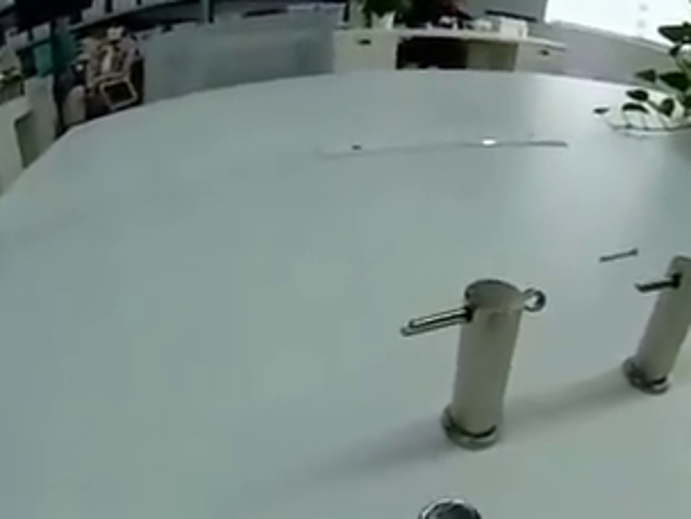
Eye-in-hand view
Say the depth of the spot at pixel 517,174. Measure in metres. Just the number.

0.434

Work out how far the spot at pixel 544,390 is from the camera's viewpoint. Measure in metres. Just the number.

0.194

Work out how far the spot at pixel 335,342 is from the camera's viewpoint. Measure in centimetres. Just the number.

23.3

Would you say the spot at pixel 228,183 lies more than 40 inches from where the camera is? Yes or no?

no

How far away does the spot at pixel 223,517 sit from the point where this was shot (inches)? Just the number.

6.0

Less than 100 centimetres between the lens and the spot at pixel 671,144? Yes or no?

yes

